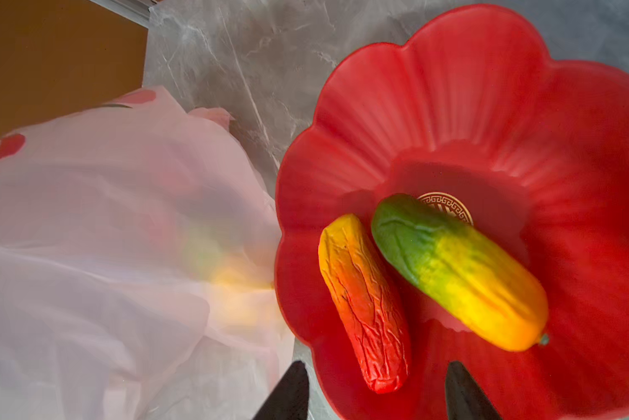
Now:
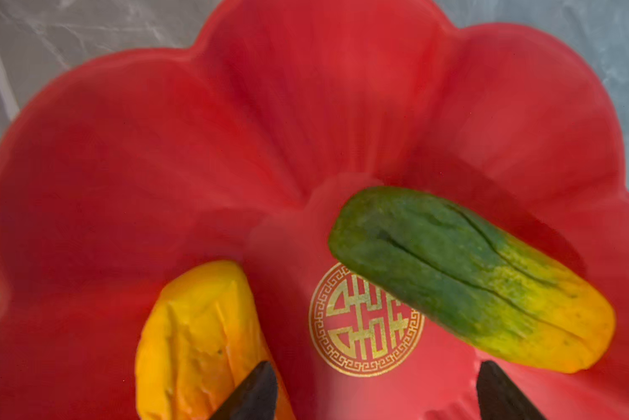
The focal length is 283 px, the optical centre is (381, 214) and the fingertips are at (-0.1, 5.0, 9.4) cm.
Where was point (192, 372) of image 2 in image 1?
[335, 254]
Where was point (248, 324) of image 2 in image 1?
[356, 235]
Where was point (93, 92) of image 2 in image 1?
[293, 156]
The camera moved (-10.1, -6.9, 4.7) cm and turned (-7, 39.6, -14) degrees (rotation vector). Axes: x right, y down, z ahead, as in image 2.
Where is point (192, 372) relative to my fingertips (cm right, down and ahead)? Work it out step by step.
Match in image 1: (335, 254)
Lens distortion: small
Without the rotation = (335, 254) rotated by (7, -39.6, 14) degrees = (52, 178)
Disparity in y = 178 - 372 = -194 px
Pixels from centre = 178 - 214 = -36 px
Depth = (focal length * move down - pixels from centre * move ahead) / disparity = (283 * (-6.9) - (-36) * 4.7) / (-194) = (-1952.7 - (-169.2)) / (-194) = -1783.5 / (-194) = 9.2 cm
Right of the camera ≈ -6.1 cm
Down from the camera ≈ 4.8 cm
Offset = (right, down, depth) - fingertips = (-6.1, 4.8, 9.2) - (-0.1, 5.0, 9.4) = (-6.0, -0.2, -0.2) cm
Would closing now pinch that exact spot? no
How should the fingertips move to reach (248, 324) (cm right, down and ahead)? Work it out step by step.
Match in image 1: (356, 235)
Lens distortion: small
Without the rotation = (356, 235) rotated by (7, -39.6, 14) degrees = (102, 160)
Disparity in y = 160 - 324 = -164 px
Pixels from centre = 160 - 214 = -54 px
Depth = (focal length * move down - pixels from centre * move ahead) / disparity = (283 * (-6.9) - (-54) * 4.7) / (-164) = (-1952.7 - (-253.8)) / (-164) = -1698.9 / (-164) = 10.4 cm
Right of the camera ≈ -4.9 cm
Down from the camera ≈ 3.8 cm
Offset = (right, down, depth) - fingertips = (-4.9, 3.8, 10.4) - (-0.1, 5.0, 9.4) = (-4.8, -1.2, 1.0) cm
Would closing now pinch that exact spot? maybe
